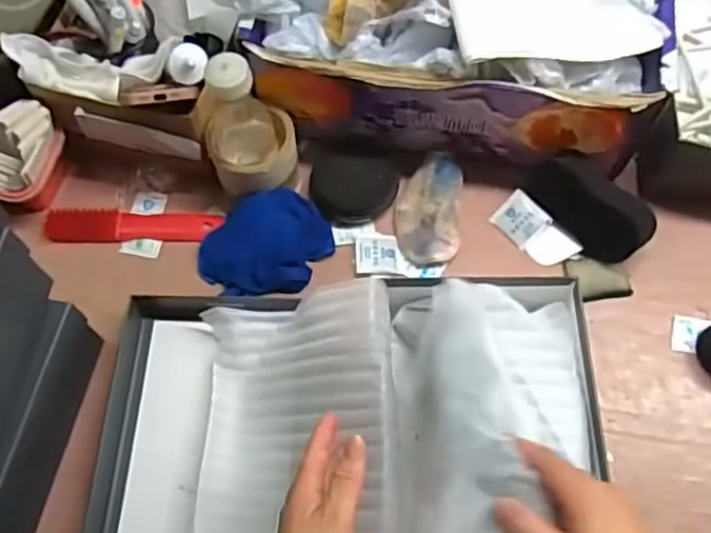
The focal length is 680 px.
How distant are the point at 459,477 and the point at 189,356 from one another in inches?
11.82

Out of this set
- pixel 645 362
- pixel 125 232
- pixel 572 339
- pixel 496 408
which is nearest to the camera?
pixel 496 408

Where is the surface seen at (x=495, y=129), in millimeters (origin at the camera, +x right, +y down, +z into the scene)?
(140, -137, 686)

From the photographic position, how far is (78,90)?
0.687m

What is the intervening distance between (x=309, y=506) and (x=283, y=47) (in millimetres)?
418

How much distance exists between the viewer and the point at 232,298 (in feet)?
2.280

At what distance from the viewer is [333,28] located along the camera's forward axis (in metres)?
0.644

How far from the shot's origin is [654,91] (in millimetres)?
631

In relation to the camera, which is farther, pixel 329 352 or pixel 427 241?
pixel 427 241

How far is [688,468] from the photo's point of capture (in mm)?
617

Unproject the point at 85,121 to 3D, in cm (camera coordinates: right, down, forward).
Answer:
(-27.5, -14.8, 68.8)

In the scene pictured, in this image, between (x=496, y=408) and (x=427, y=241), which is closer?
(x=496, y=408)

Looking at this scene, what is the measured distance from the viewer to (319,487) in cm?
46.7

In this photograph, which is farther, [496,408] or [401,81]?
[401,81]

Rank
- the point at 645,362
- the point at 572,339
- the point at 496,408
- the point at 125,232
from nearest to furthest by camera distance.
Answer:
1. the point at 496,408
2. the point at 572,339
3. the point at 645,362
4. the point at 125,232

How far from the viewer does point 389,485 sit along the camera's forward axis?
0.532m

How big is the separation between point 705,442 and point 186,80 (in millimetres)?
579

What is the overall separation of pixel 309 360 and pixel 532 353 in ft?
0.647

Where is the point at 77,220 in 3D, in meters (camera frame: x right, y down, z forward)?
(-0.299, -0.049, 0.724)

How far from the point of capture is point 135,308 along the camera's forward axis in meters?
0.660

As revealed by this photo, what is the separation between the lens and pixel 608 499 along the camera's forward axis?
426 millimetres

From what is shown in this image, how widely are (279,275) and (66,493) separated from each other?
289 mm

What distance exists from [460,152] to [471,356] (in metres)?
0.285
